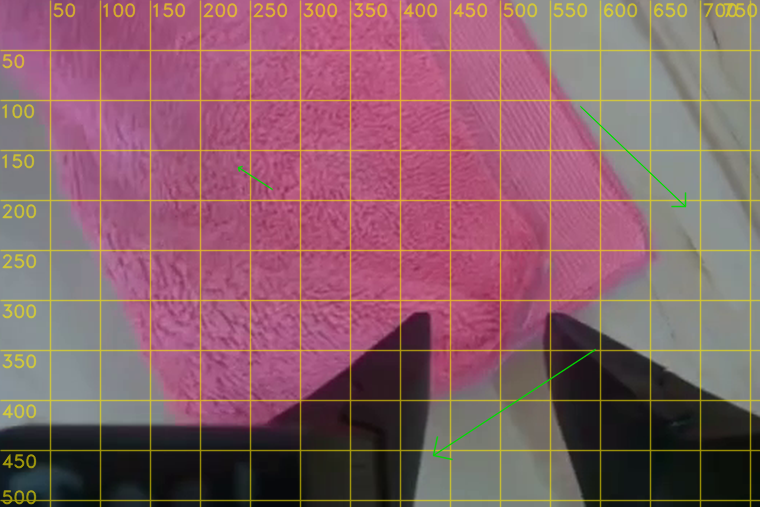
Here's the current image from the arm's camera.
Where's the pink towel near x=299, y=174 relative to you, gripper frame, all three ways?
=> Left: 61 mm, up: 23 mm and forward: 65 mm.
